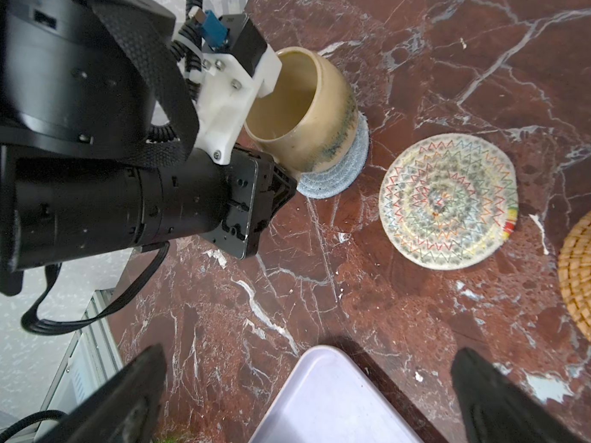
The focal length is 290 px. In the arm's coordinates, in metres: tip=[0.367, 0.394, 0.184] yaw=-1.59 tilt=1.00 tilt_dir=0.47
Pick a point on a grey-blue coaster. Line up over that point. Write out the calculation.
Grey-blue coaster: pixel (321, 184)
Spot straight below the gripper: (431, 331)
Offset right in the image ~ -0.089 m
Offset up in the image ~ 0.134 m
Image right, in the arm's axes = (cos(yaw), sin(yaw)) = (cos(-1.59), sin(-1.59)) = (-0.019, -1.000)
Image up, in the arm's axes = (-sin(yaw), cos(yaw)) = (1.000, -0.019)
Move = offset right * image right + offset up * image up = -0.089 * (-0.019, -1.000) + 0.134 * (1.000, -0.019) = (0.136, 0.086) m
Goal = tip + move = (0.367, 0.394) + (0.136, 0.086) = (0.503, 0.480) m
Length of the move = sqrt(0.136**2 + 0.086**2) = 0.161 m
Lined up before the move (within 0.02 m)? 0.161 >= 0.02, so no
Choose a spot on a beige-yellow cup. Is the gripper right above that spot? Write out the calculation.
Beige-yellow cup: pixel (310, 132)
Spot straight below the gripper: (431, 331)
Offset right in the image ~ -0.049 m
Offset up in the image ~ 0.140 m
Image right, in the arm's axes = (cos(yaw), sin(yaw)) = (cos(-1.59), sin(-1.59)) = (-0.019, -1.000)
Image up, in the arm's axes = (-sin(yaw), cos(yaw)) = (1.000, -0.019)
Move = offset right * image right + offset up * image up = -0.049 * (-0.019, -1.000) + 0.140 * (1.000, -0.019) = (0.141, 0.046) m
Goal = tip + move = (0.367, 0.394) + (0.141, 0.046) = (0.508, 0.440) m
Length of the move = sqrt(0.141**2 + 0.046**2) = 0.148 m
Lined up (within 0.02 m)? 0.148 >= 0.02, so no
